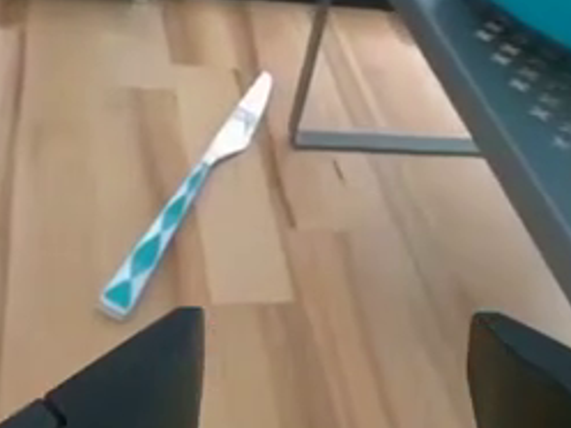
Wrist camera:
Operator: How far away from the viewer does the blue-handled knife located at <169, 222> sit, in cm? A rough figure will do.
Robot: 38 cm.
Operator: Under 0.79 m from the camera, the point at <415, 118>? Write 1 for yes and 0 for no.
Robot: 1
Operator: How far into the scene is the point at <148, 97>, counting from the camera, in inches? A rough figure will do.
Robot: 18 in.
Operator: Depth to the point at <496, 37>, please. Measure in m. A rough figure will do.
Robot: 0.27 m.
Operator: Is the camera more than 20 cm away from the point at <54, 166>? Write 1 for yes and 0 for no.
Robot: 1
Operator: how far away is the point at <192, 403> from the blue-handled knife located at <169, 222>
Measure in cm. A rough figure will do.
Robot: 29 cm.
